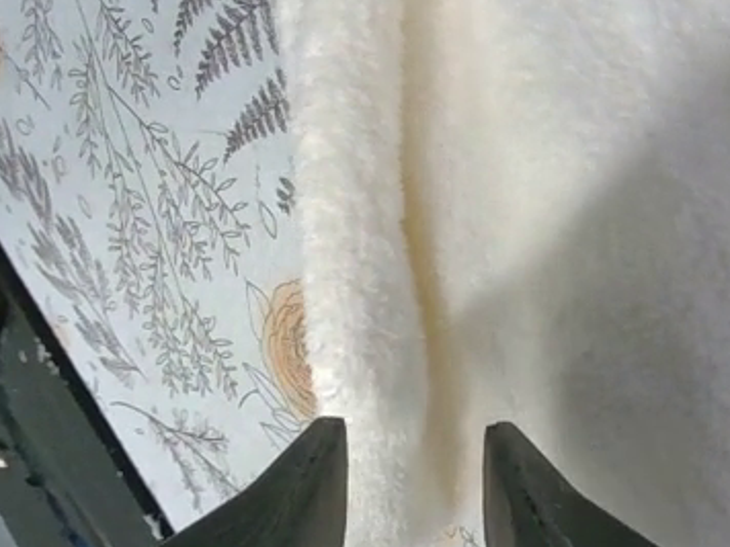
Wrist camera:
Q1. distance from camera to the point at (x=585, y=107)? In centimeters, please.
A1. 14.5

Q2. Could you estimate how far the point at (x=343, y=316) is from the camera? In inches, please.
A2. 6.8

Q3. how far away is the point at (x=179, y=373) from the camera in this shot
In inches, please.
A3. 10.7

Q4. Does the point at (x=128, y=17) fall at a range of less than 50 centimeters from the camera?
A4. yes

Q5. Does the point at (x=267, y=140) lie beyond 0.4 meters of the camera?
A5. no

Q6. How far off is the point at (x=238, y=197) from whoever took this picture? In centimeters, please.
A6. 22.9

